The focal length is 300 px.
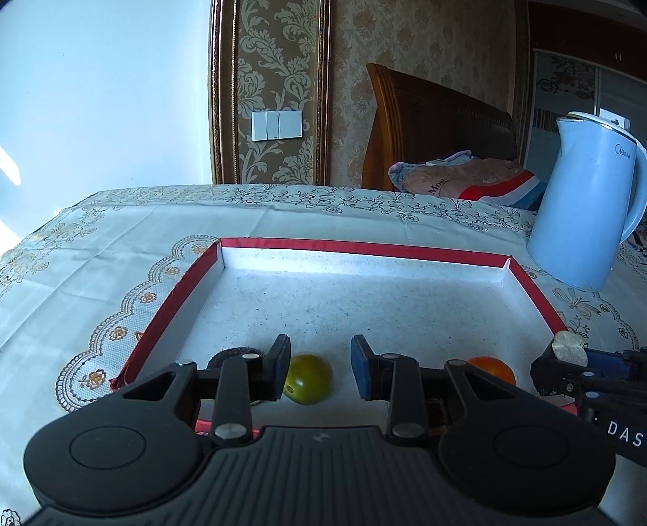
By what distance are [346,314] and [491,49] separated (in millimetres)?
2406

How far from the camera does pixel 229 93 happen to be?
0.709 metres

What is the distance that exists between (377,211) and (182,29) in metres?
0.738

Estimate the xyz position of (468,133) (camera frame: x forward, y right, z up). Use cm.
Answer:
(147.8, 86.3, 78.8)

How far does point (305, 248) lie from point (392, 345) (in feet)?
0.416

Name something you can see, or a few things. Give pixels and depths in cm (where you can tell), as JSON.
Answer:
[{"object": "red-rimmed tray", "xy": [364, 245], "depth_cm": 29.4}, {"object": "light blue kettle", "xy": [588, 202]}, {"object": "wooden chair", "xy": [437, 126], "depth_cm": 125.5}, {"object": "green fruit", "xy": [308, 378], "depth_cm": 16.7}]

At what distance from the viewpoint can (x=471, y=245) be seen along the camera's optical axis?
1.270ft

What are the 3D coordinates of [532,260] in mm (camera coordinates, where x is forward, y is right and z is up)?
(360, 307, 12)

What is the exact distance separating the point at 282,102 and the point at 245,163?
22.4 centimetres

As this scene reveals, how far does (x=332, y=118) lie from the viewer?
102.4cm

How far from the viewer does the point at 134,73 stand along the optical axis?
0.566m

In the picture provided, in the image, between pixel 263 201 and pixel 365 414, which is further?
pixel 263 201

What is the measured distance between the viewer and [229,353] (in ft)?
0.591

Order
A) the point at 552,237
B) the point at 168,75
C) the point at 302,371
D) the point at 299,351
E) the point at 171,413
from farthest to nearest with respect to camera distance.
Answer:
1. the point at 168,75
2. the point at 552,237
3. the point at 299,351
4. the point at 302,371
5. the point at 171,413

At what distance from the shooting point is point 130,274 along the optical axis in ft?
0.968

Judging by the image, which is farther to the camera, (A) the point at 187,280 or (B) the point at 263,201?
(B) the point at 263,201

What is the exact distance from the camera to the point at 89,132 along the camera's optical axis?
570mm

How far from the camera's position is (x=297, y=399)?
16.7 cm
